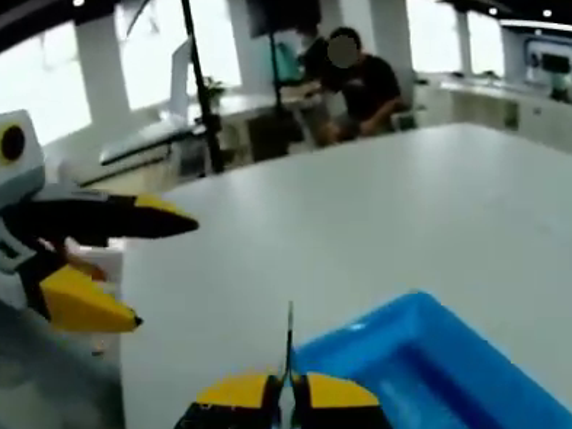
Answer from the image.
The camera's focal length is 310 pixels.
**From the camera's point of view, is point (172, 124) more than 40 inches away?
[A] No [B] Yes**
A

**In this picture, how far from the camera is point (534, 237)?
[A] 13.0 inches [B] 4.7 inches [C] 7.8 inches [D] 2.8 inches**
A

**Where along the depth axis is point (66, 115), counting from the camera?
[A] 73.3 inches [B] 122.2 inches**
B

**Looking at this photo, what's the depth of point (370, 243)?
[A] 30.1 inches [B] 120.1 inches [C] 15.1 inches [D] 60.1 inches**
C

**For this photo, is point (60, 128) or point (446, 23) closer to the camera?
[A] point (446, 23) [B] point (60, 128)**
B

**How far does the camera sit from point (213, 214)?
[A] 20.6 inches [B] 37.6 inches**
A

